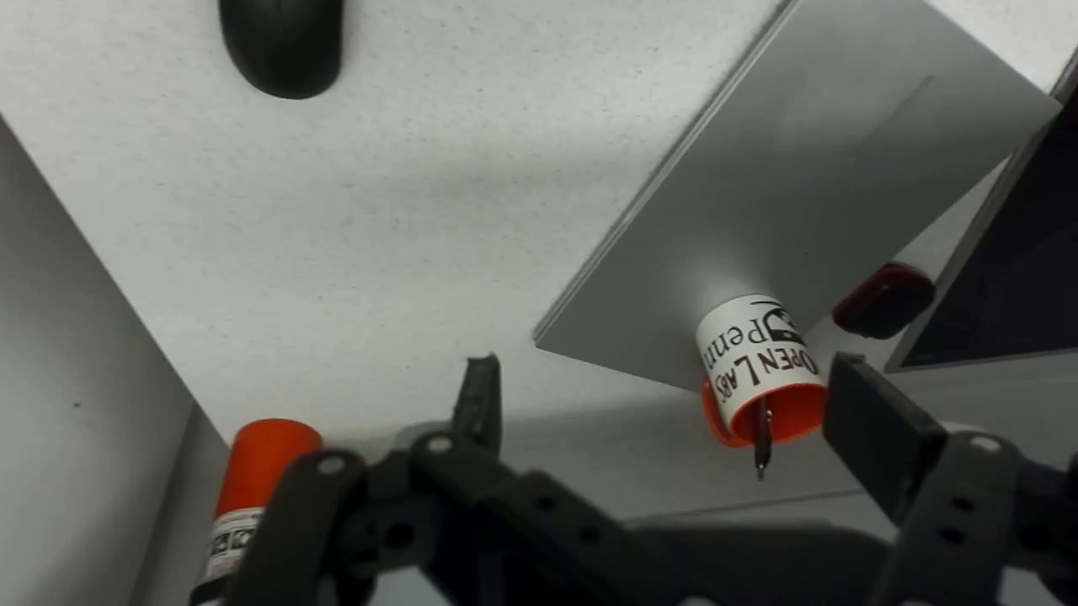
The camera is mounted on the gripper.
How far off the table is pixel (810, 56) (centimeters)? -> Around 0.0 cm
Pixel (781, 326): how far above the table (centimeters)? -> Around 4.5 cm
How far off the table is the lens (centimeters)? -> Around 37.3 cm
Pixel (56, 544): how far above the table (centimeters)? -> Around 13.2 cm
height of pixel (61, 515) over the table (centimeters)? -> Around 11.2 cm
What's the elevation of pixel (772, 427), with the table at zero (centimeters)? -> Around 9.4 cm
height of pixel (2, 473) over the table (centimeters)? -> Around 11.7 cm
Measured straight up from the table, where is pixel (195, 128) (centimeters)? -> Around 0.0 cm
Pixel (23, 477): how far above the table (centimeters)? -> Around 11.0 cm
